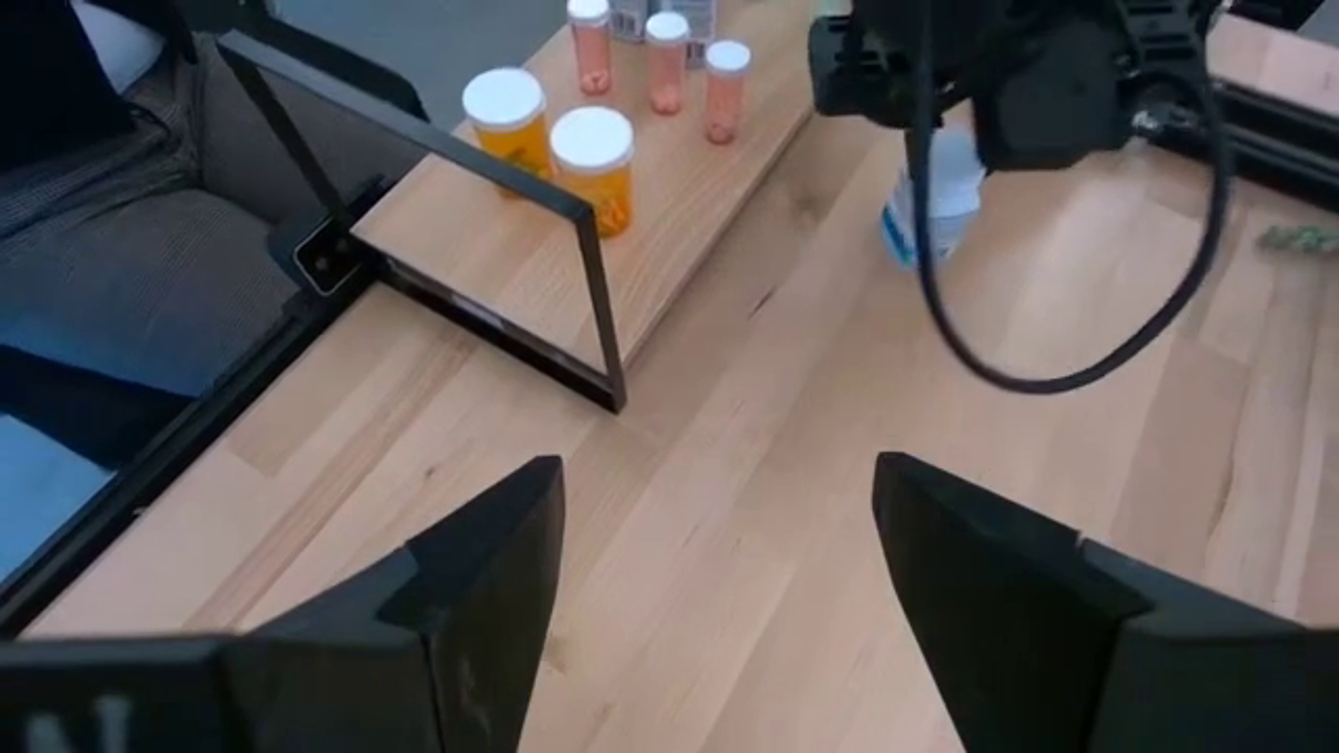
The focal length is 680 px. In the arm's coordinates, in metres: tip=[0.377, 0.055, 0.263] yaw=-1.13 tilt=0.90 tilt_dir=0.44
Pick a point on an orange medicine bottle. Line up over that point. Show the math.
Orange medicine bottle: pixel (727, 53)
Going straight down, the gripper lands at: (688, 683)
Error right in the image: about 0.023 m
Error up in the image: about 0.337 m
Image right, in the arm's axes = (cos(yaw), sin(yaw)) = (cos(-1.13), sin(-1.13)) = (0.427, -0.904)
Image up, in the arm's axes = (-sin(yaw), cos(yaw)) = (0.904, 0.427)
Move = error right * image right + error up * image up = 0.023 * (0.427, -0.904) + 0.337 * (0.904, 0.427) = (0.314, 0.123) m
Target = tip + move = (0.377, 0.055) + (0.314, 0.123) = (0.691, 0.178) m
Length of the move = sqrt(0.314^2 + 0.123^2) = 0.337 m
Lined up before moving (within 0.02 m)? 0.337 >= 0.02, so no
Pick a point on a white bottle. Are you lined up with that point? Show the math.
White bottle: pixel (955, 164)
Going straight down, the gripper lands at: (688, 683)
Error right in the image: about 0.155 m
Error up in the image: about 0.264 m
Image right, in the arm's axes = (cos(yaw), sin(yaw)) = (cos(-1.13), sin(-1.13)) = (0.427, -0.904)
Image up, in the arm's axes = (-sin(yaw), cos(yaw)) = (0.904, 0.427)
Move = error right * image right + error up * image up = 0.155 * (0.427, -0.904) + 0.264 * (0.904, 0.427) = (0.305, -0.027) m
Target = tip + move = (0.377, 0.055) + (0.305, -0.027) = (0.682, 0.028) m
Length of the move = sqrt(0.305^2 + (-0.027)^2) = 0.306 m
Lined up (within 0.02 m)? 0.306 >= 0.02, so no
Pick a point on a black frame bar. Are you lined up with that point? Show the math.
Black frame bar: pixel (254, 55)
Going straight down, the gripper lands at: (688, 683)
Error right in the image: about -0.194 m
Error up in the image: about 0.229 m
Image right, in the arm's axes = (cos(yaw), sin(yaw)) = (cos(-1.13), sin(-1.13)) = (0.427, -0.904)
Image up, in the arm's axes = (-sin(yaw), cos(yaw)) = (0.904, 0.427)
Move = error right * image right + error up * image up = -0.194 * (0.427, -0.904) + 0.229 * (0.904, 0.427) = (0.124, 0.273) m
Target = tip + move = (0.377, 0.055) + (0.124, 0.273) = (0.501, 0.328) m
Length of the move = sqrt(0.124^2 + 0.273^2) = 0.300 m
Lined up (within 0.02 m)? 0.300 >= 0.02, so no
